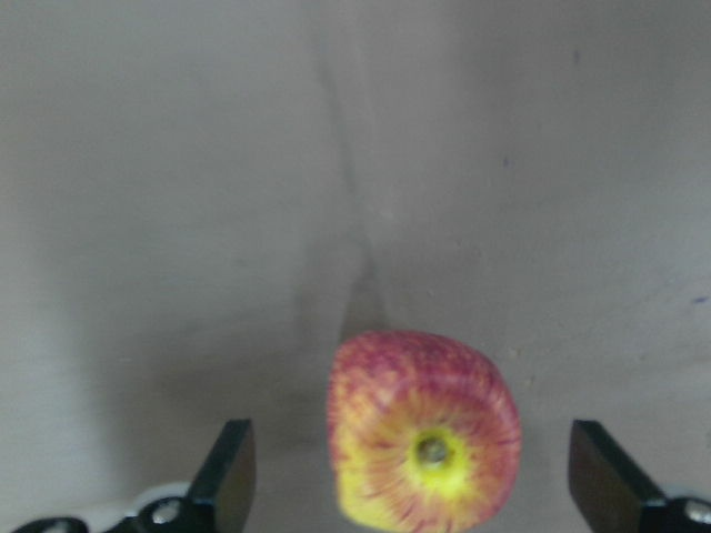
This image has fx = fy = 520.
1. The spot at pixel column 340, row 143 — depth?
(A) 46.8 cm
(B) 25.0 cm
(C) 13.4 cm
B
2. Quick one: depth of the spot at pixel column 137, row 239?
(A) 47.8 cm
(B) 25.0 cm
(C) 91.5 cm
B
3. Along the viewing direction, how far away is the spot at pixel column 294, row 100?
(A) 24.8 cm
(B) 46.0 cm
A
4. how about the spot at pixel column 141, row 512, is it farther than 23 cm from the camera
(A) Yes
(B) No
B
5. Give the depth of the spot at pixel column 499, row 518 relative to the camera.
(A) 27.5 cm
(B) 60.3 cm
A
